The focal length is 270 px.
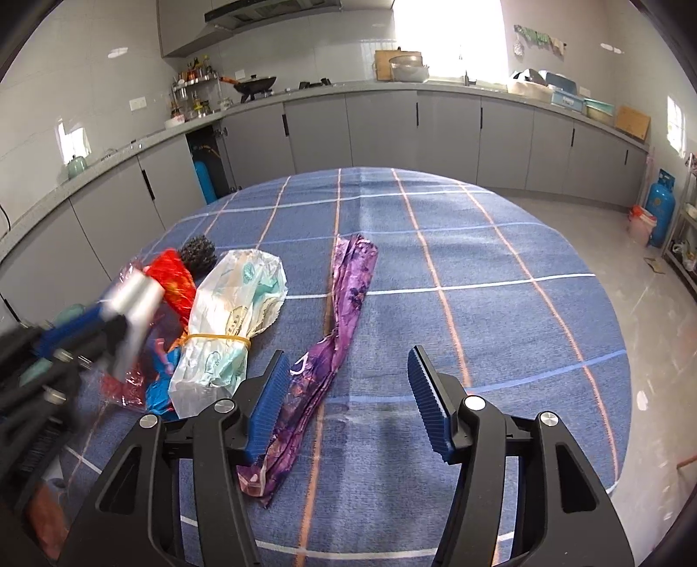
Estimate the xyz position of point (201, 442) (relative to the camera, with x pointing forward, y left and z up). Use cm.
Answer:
(5.5, 3.8, -4.2)

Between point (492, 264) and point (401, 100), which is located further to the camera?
point (401, 100)

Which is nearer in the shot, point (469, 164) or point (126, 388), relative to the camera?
point (126, 388)

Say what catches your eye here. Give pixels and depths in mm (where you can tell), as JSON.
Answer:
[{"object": "blue checked tablecloth", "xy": [479, 244], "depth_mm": 242}, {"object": "blue gas cylinder", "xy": [659, 204]}]

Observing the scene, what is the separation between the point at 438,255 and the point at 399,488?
195mm

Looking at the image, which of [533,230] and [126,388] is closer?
[126,388]

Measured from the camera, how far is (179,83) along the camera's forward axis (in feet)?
4.451

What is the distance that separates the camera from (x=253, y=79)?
1.370 m

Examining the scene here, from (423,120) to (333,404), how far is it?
1699 mm

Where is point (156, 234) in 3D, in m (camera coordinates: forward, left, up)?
(0.964, 0.833, 0.229)

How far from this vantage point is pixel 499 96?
3.824 feet

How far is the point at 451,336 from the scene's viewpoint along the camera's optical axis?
6.64 inches

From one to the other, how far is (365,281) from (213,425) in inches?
6.28

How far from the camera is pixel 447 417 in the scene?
70 mm

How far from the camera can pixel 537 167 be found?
1.440 m

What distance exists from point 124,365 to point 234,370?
7.3 centimetres

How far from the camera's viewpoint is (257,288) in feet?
0.650

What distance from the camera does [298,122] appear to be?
143.1 cm
